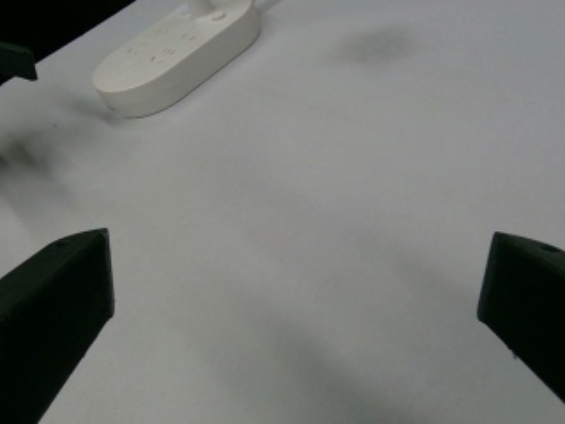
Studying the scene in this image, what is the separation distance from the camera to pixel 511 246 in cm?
8.4

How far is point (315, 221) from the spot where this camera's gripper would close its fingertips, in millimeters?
109

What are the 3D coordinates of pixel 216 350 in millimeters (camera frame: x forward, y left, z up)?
(186, 33, -68)

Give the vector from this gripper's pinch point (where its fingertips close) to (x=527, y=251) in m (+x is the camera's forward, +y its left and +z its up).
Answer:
(-0.032, -0.048, -0.002)

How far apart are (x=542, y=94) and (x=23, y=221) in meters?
0.370

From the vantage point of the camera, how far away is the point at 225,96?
1.071 feet

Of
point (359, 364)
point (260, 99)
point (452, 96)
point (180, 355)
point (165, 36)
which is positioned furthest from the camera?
point (165, 36)

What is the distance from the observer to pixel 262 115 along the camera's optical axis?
11.67 inches

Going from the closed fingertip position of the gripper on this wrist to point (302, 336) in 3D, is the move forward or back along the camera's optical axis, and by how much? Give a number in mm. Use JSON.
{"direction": "forward", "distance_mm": 68}

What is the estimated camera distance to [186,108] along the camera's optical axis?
1.083 ft

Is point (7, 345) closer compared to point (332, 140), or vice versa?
point (7, 345)

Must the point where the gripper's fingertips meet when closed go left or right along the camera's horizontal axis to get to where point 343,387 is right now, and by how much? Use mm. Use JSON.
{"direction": "right", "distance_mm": 25}

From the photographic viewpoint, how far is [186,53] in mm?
327

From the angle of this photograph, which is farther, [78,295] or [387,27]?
[387,27]

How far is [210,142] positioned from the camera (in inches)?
11.46

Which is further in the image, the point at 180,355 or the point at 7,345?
the point at 180,355

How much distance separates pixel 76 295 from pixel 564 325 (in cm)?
9.4

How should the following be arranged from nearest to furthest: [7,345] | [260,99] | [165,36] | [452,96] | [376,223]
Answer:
1. [7,345]
2. [376,223]
3. [452,96]
4. [260,99]
5. [165,36]

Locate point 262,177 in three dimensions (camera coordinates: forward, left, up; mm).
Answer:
(254, 14, 23)

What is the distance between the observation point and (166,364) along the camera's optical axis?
18.7 cm

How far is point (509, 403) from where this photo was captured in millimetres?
147

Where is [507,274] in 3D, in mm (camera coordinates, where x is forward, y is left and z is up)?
(86, -48, -13)

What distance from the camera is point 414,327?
17.2 centimetres

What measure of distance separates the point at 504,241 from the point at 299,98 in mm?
236

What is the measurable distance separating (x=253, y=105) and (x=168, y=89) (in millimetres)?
80

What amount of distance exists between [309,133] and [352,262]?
0.109 meters

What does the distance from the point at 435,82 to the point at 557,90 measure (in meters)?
0.069
